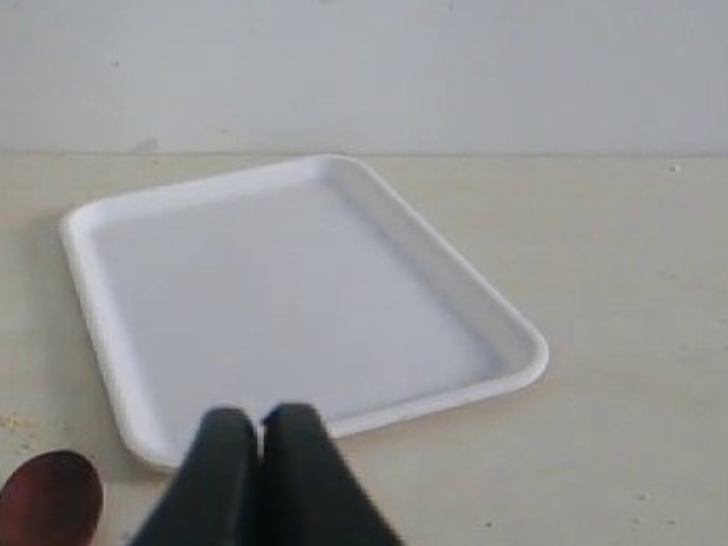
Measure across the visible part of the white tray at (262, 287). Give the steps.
Physical size ≈ 19.7 cm
Edges: (92, 344), (471, 266)
Size in the image = √((471 − 92)² + (344 − 266)²) = 387 px
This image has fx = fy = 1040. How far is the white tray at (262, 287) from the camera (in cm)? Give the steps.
Distance from the camera = focal length × physical size / size in the image = 1040 × 19.7 / 387 = 52.9 cm
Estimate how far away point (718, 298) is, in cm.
52.1
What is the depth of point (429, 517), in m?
0.399
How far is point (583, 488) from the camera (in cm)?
40.8
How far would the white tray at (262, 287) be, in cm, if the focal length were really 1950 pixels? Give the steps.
Distance from the camera = focal length × physical size / size in the image = 1950 × 19.7 / 387 = 99.3 cm
